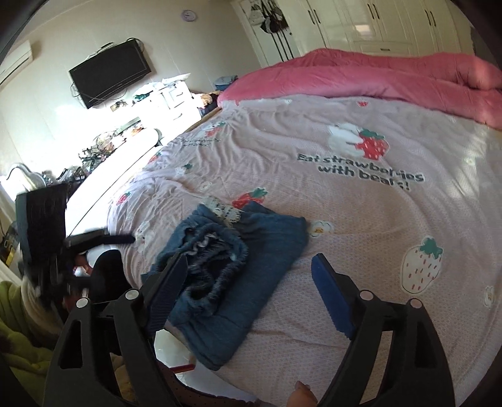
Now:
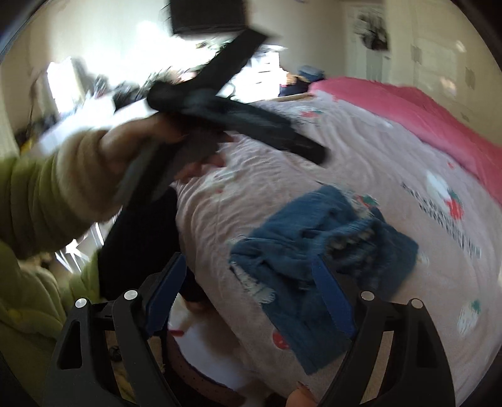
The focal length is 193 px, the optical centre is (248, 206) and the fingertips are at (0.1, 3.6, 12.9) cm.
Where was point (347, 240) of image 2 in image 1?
[188, 253]
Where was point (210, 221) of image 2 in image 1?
[141, 267]
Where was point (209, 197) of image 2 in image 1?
[137, 250]
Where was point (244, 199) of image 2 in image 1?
[157, 241]
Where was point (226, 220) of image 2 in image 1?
[148, 263]
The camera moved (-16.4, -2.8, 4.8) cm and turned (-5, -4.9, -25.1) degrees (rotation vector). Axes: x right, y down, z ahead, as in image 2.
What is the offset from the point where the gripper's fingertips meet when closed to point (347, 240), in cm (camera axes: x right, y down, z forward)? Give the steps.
Match in image 1: (188, 253)
Lens distortion: too large to triangulate
Depth by eye: about 17.9 cm
Right of the camera: about 10.3 cm
Down from the camera: about 3.6 cm
From the fingertips = (right, down, depth) - fingertips = (10.3, 3.6, 17.9) - (0.1, 3.6, 12.9) = (10.2, 0.0, 5.0) cm
Between the fingers? no
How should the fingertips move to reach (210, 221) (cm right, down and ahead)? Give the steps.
Match in image 1: (141, 267)
Lens distortion: too large to triangulate
Depth by eye: about 32.8 cm
Right of the camera: about -6.6 cm
Down from the camera: about 2.6 cm
From the fingertips = (right, down, depth) - fingertips = (-6.6, 2.6, 32.8) - (0.1, 3.6, 12.9) = (-6.7, -1.0, 19.9) cm
Between the fingers? no
